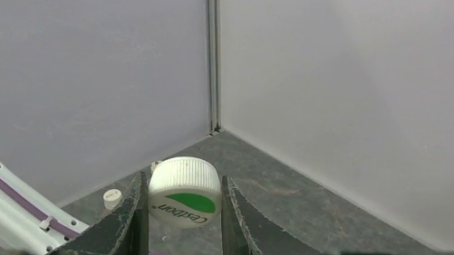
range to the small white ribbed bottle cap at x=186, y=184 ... 12.7 cm
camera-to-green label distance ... 13.3 cm
